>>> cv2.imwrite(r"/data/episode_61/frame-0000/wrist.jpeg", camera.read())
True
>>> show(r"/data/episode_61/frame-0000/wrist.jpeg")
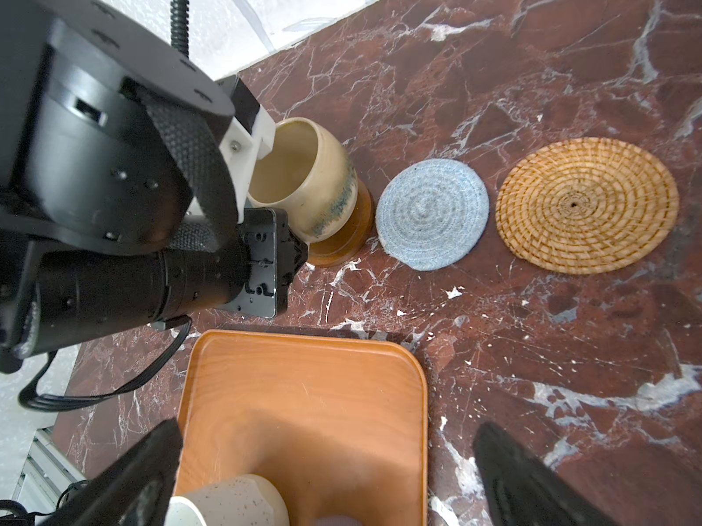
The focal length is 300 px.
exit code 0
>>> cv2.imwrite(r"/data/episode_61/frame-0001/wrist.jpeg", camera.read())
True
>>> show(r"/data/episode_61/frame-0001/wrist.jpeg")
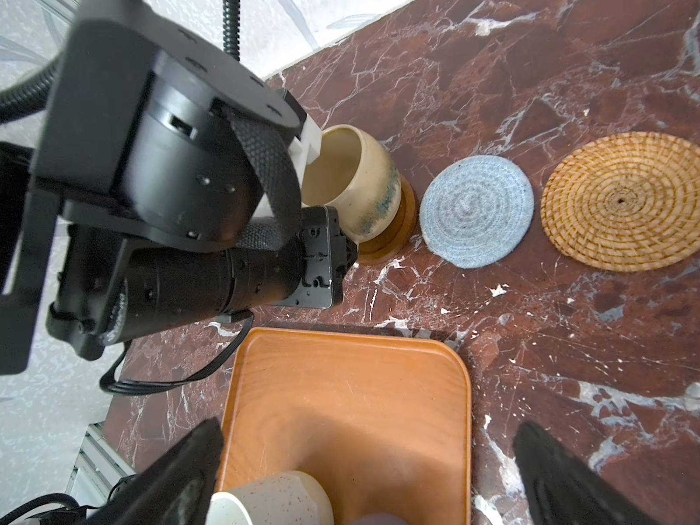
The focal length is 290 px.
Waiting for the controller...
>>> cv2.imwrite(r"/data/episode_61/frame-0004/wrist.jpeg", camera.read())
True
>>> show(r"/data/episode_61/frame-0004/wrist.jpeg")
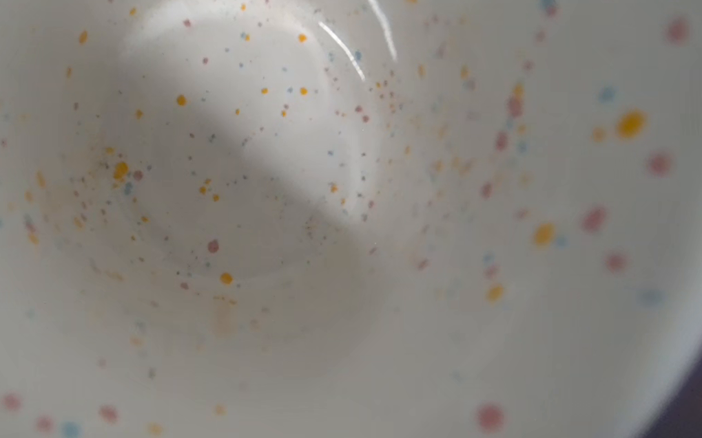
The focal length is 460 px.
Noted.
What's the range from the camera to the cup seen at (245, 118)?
4.4 inches
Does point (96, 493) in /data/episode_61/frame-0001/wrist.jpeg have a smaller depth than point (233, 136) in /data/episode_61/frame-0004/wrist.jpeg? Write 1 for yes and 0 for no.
0
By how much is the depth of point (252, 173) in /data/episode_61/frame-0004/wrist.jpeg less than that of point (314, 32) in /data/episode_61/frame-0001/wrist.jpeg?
17.2 inches
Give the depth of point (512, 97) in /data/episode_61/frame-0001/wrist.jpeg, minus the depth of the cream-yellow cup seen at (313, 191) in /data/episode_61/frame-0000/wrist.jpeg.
2.0 inches
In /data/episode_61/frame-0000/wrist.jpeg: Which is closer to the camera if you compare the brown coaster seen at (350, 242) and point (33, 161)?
point (33, 161)
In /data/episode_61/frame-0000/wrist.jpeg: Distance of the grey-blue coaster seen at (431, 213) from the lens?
11.6 inches
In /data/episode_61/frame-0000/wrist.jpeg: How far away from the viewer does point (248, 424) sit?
12.6 inches
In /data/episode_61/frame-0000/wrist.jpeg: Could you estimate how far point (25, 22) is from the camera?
2.4 inches
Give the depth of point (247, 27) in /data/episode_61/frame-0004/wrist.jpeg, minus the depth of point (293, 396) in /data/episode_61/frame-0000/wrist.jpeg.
-7.7 inches
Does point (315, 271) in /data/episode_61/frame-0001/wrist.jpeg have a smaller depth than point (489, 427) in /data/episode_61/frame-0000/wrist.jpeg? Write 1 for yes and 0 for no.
0
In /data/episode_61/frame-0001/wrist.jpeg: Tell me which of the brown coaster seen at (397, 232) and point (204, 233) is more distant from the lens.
the brown coaster seen at (397, 232)
